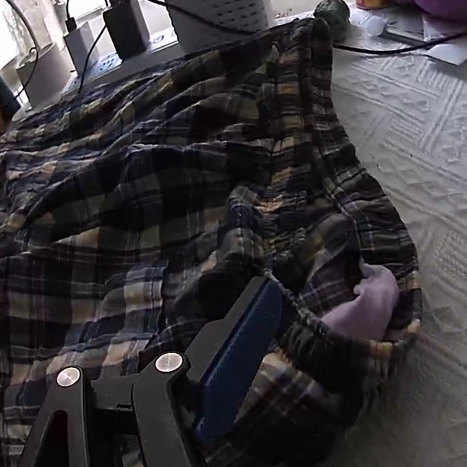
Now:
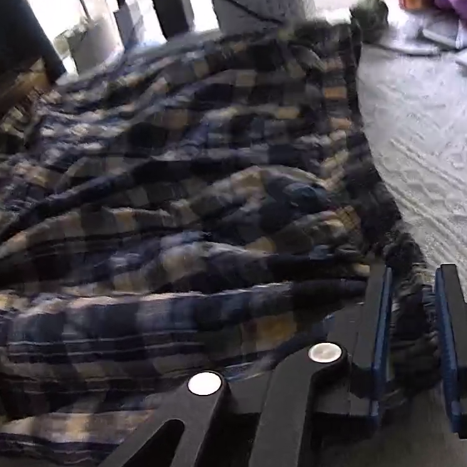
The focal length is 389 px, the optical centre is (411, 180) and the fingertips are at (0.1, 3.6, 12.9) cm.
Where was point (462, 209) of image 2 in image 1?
[466, 203]
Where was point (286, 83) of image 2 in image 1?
[258, 92]
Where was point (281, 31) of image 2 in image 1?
[247, 41]
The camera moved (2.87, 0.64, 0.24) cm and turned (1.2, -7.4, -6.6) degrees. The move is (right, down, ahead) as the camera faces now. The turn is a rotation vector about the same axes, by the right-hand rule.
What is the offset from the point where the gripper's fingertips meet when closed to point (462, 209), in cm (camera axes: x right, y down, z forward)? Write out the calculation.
Match in image 1: (466, 203)
Lens distortion: small
Without the rotation = (466, 203) rotated by (-1.2, 7.4, 6.6) degrees = (515, 221)
Disparity in x = 515 − 462 = 53 px
Pixels from centre = 515 − 411 = 104 px
Depth = (focal length × move right − pixels from centre × move ahead) / disparity = (389 × 2.87 − 104 × 0.24) / 53 = (1116.43 − 24.96) / 53 = 1091.47 / 53 = 20.6 cm
Right of the camera = (x − centre x) × depth / focal length = (462 − 411) × 20.6 / 389 = 2.7 cm
Down from the camera = (y − centre y) × depth / focal length = (209 − 180) × 20.6 / 389 = 1.5 cm
Offset = (right, down, depth) − fingertips = (2.7, 1.5, 20.6) − (0.1, 3.6, 12.9) = (2.6, -2.1, 7.7) cm
Between the fingers? no
